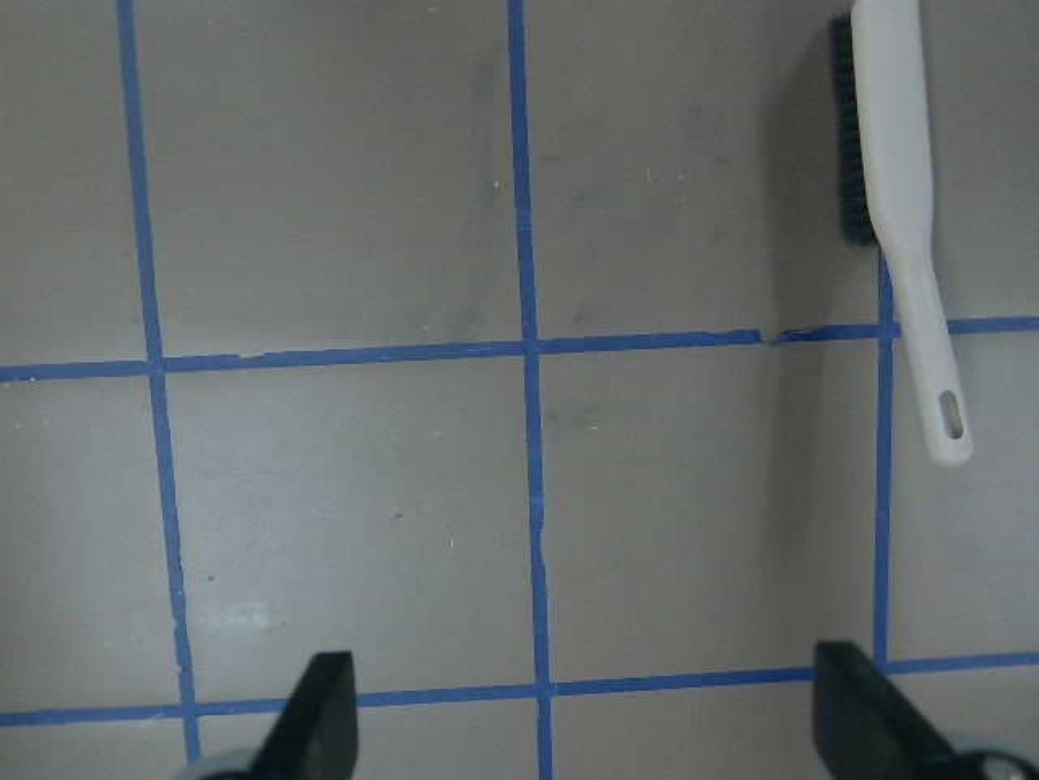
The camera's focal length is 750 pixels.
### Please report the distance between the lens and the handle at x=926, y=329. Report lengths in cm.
43.1 centimeters

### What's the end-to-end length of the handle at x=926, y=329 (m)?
0.121 meters

